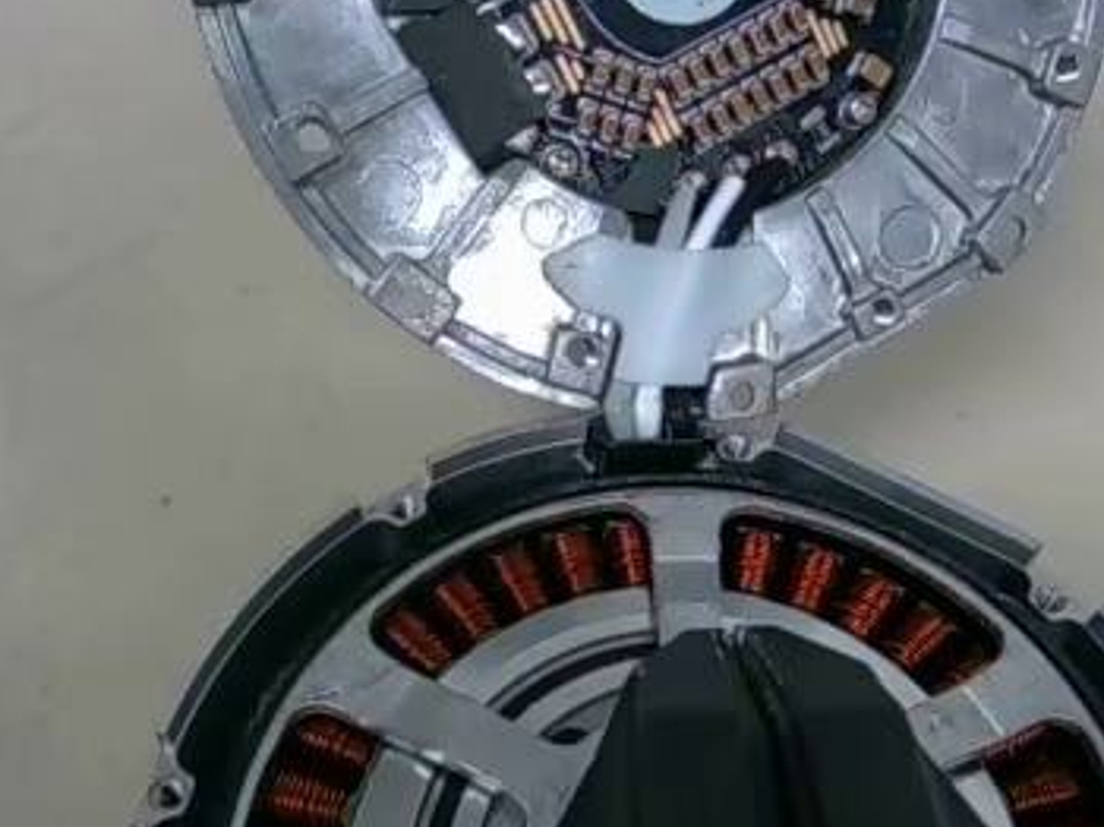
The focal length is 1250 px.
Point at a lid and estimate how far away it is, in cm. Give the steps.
Position in the image: (654, 83)
Endpoints: (231, 107), (1083, 107)
Span in pixels = 1083 - 231 = 852 px
True span ≈ 8.3 cm
Distance from the camera = focal length · true span / span in pixels = 1250 · 8.3 / 852 = 12.2 cm
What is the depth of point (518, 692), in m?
0.11
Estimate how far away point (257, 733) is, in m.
0.11
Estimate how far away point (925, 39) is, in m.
0.12
